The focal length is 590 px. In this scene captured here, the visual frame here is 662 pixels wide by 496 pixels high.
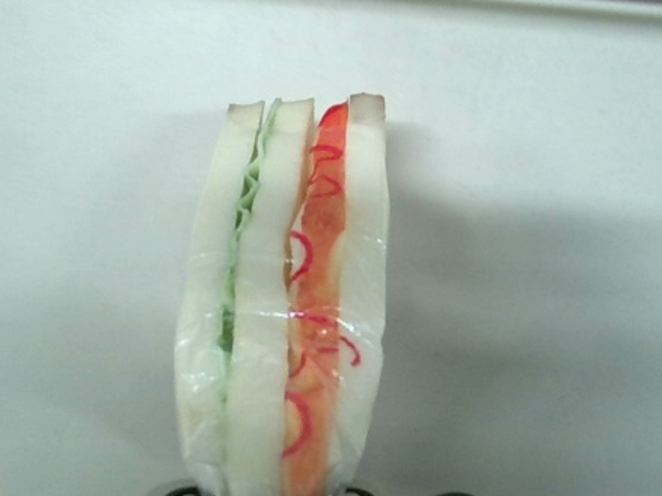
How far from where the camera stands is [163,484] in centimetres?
27.0

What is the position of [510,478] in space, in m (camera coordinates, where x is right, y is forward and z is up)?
(0.078, 0.254, -0.101)

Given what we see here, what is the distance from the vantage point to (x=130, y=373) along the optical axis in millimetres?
256

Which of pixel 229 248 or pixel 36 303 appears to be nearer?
pixel 229 248

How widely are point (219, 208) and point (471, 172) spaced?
11.7cm

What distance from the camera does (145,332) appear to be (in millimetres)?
250

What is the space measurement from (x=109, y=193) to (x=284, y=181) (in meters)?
0.12

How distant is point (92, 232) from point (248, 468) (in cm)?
16.3

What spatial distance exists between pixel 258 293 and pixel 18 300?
17.6 centimetres

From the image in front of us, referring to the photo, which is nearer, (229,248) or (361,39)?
(229,248)

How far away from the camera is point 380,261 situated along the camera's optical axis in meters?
0.13

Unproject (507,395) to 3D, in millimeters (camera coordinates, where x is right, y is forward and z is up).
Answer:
(74, 244, -62)

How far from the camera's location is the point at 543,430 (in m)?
0.25

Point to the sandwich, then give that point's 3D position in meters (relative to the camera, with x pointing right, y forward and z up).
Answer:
(284, 349), at (-0.010, 0.119, -0.021)

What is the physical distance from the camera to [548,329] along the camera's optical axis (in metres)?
0.24

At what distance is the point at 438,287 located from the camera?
235mm

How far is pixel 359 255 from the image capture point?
130mm

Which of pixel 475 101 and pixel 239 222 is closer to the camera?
pixel 239 222
